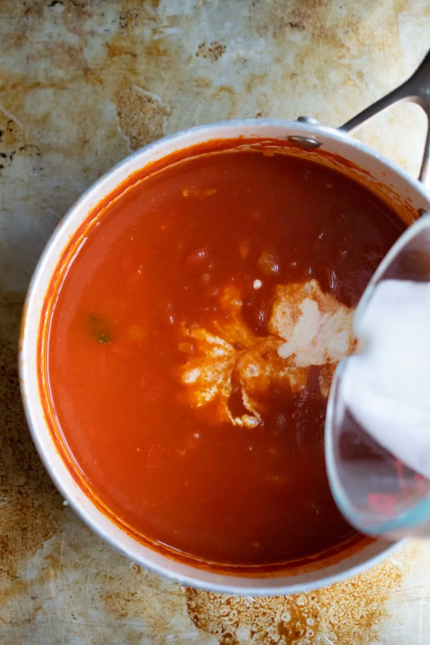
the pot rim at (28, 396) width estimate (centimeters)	21.0
